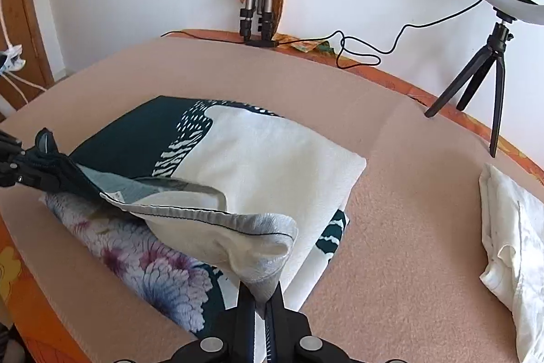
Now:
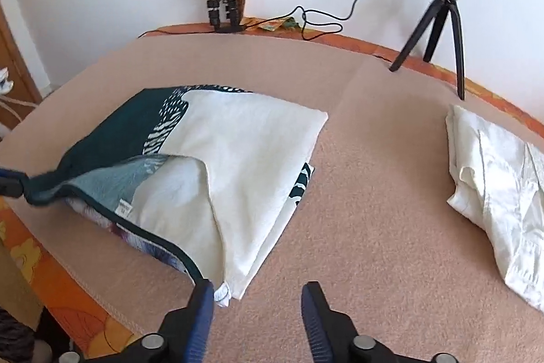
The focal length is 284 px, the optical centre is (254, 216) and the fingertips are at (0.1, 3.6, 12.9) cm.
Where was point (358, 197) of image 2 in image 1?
[391, 263]
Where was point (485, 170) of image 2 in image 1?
[522, 248]
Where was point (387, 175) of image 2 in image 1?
[422, 241]
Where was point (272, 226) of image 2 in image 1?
[292, 280]
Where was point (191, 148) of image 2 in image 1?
[211, 176]
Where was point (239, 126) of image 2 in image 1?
[268, 157]
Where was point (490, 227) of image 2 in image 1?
[518, 310]
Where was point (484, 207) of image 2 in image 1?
[516, 289]
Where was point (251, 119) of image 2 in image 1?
[283, 151]
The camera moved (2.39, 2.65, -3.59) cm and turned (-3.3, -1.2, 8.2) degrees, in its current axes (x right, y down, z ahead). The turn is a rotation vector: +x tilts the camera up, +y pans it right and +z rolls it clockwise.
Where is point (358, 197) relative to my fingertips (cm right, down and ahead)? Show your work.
In image 1: (391, 263)
Lens distortion: too large to triangulate
Depth ≈ 23.4 cm
Right of the camera ≈ 8.9 cm
Down from the camera ≈ -1.7 cm
Offset = (right, down, depth) − fingertips = (8.9, -1.7, 23.4) − (0.1, 3.6, 12.9) = (8.8, -5.3, 10.5) cm
Would closing now pinch that exact spot? no
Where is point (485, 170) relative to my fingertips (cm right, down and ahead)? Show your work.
In image 1: (522, 248)
Lens distortion: too large to triangulate
Depth ≈ 18.6 cm
Right of the camera ≈ 20.3 cm
Down from the camera ≈ -4.1 cm
Offset = (right, down, depth) − fingertips = (20.3, -4.1, 18.6) − (0.1, 3.6, 12.9) = (20.2, -7.7, 5.7) cm
Would closing now pinch that exact spot? no
